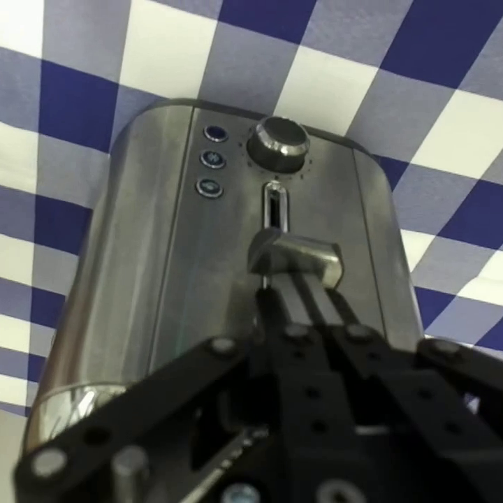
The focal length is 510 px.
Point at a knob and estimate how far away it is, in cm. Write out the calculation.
Location: (279, 142)
Endpoints: (250, 135), (306, 154)
Span in pixels = √((306 − 250)² + (154 − 135)²) = 59 px
Actual span ≈ 2.7 cm
Depth = focal length × actual span / span in pixels = 510 × 2.7 / 59 = 23.3 cm
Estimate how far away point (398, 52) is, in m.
0.243
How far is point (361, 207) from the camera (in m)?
0.230
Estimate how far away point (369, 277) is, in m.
0.203
